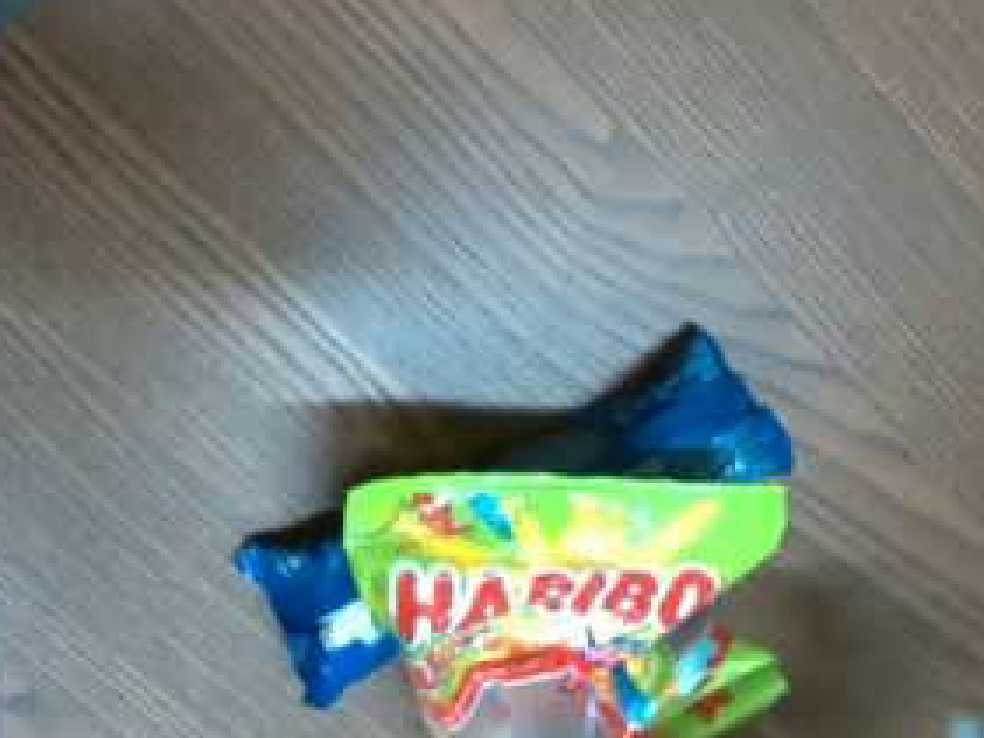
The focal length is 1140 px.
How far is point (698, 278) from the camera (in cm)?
43.7
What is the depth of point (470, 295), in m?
0.41
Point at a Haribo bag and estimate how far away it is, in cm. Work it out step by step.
Location: (541, 578)
Edge pixels: (410, 674), (782, 528)
Size in the image = sqrt((782 - 410)**2 + (674 - 528)**2) = 400 px
Actual size ~ 13.8 cm
Depth = focal length * actual size / size in the image = 1140 * 13.8 / 400 = 39.3 cm
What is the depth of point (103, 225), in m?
0.38
